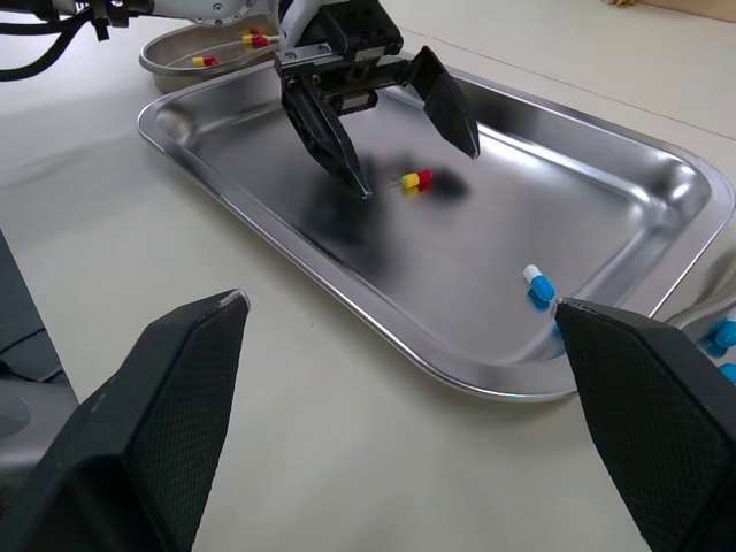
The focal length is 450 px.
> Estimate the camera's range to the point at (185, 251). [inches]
Approx. 9.2 in
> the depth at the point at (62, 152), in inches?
Approx. 12.2 in
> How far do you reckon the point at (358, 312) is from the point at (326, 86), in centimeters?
Approx. 15.5 cm
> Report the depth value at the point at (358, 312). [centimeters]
Approx. 16.7 cm
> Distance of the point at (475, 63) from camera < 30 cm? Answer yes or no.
No
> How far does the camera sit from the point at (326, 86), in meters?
Approx. 0.260 m
